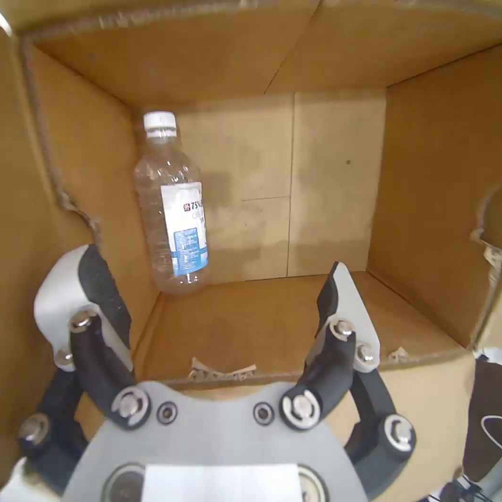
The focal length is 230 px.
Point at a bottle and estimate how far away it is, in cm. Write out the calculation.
Location: (167, 180)
Edges: (159, 111), (181, 293)
Size in the image = sqrt((181 - 159)**2 + (293 - 111)**2) = 183 px
Actual size ~ 18.6 cm
Depth = focal length * actual size / size in the image = 230 * 18.6 / 183 = 23.4 cm
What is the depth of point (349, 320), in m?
0.090
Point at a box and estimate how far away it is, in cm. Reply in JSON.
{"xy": [364, 135], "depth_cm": 25.4}
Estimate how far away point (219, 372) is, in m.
0.182
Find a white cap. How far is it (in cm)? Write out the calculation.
Location: (155, 119)
Edges: (143, 121), (175, 119)
Size in the image = sqrt((175 - 143)**2 + (121 - 119)**2) = 32 px
Actual size ~ 3.0 cm
Depth = focal length * actual size / size in the image = 230 * 3.0 / 32 = 21.6 cm
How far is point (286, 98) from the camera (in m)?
0.240
